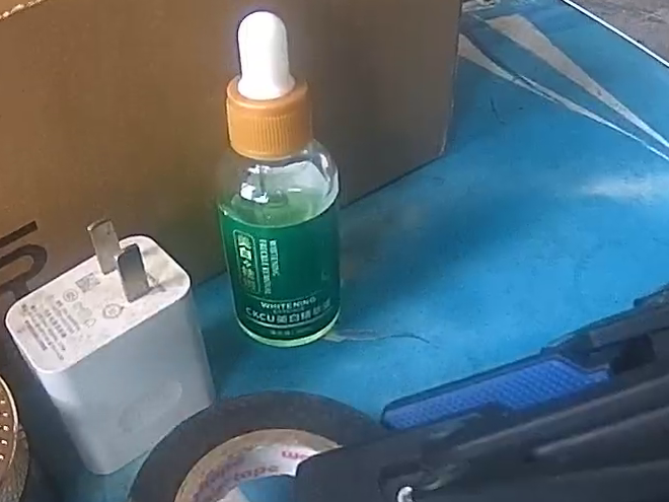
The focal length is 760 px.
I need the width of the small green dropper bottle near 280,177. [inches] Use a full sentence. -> The real width of the small green dropper bottle near 280,177 is roughly 1.2 inches.
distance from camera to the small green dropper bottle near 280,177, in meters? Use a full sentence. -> The distance from the camera to the small green dropper bottle near 280,177 is 0.182 meters.
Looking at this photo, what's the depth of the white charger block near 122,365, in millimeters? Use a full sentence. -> Along the camera's viewing axis, the white charger block near 122,365 is 179 millimeters out.
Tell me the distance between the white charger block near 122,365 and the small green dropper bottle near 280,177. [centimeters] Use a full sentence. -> The actual distance between the white charger block near 122,365 and the small green dropper bottle near 280,177 is close to 6.0 centimeters.
